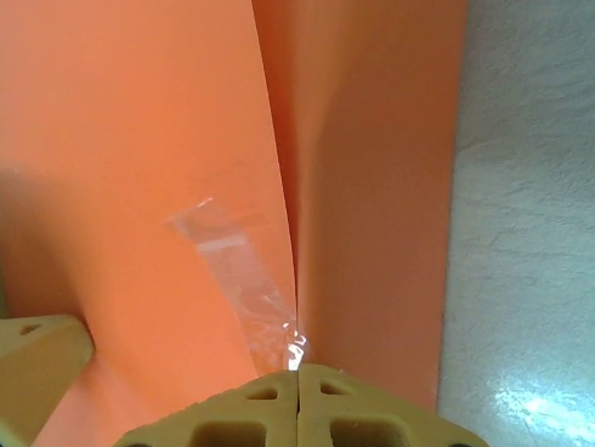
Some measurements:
From where this photo was taken, how far away is pixel (355, 57)?
=> 0.087 m.
Looking at this photo, what's the depth of pixel (199, 112)?
=> 0.102 m.
Given pixel (259, 435) and pixel (502, 5), return the one farther from the camera.
=> Pixel (502, 5).
